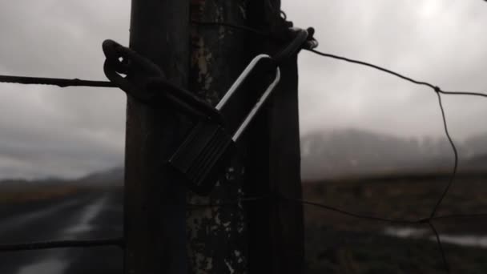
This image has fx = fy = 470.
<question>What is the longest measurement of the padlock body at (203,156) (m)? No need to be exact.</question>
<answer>0.04</answer>
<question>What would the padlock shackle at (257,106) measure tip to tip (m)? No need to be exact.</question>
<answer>0.06</answer>
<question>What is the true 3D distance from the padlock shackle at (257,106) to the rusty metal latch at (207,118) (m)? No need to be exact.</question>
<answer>0.05</answer>
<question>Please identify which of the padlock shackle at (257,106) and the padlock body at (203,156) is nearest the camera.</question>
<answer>padlock body</answer>
